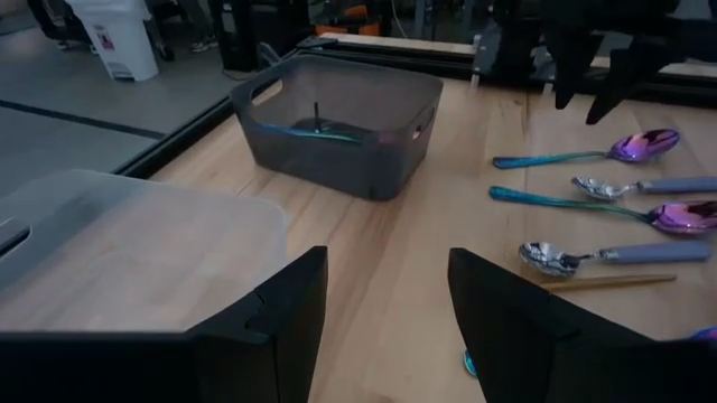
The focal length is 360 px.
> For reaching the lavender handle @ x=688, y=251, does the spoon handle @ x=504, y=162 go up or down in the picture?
Down.
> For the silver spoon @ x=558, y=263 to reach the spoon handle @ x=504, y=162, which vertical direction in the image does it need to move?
Up.
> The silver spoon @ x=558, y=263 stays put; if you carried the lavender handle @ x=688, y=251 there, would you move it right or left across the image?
Left.
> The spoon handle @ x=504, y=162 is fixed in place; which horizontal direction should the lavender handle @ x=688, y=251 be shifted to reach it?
Left.
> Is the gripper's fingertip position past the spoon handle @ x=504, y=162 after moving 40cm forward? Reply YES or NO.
YES.
